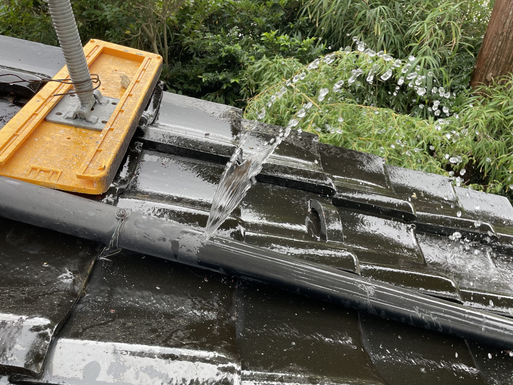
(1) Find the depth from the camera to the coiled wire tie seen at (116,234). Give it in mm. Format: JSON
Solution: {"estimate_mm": 939}
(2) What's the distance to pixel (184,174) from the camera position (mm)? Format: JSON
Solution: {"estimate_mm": 1155}
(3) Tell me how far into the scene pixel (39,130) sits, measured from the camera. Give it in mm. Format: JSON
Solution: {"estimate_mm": 1062}
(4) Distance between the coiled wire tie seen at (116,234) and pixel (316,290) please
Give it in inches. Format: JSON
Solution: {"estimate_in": 14.3}
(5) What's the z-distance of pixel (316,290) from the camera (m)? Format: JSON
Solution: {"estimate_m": 0.955}
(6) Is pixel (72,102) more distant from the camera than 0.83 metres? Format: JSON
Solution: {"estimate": true}
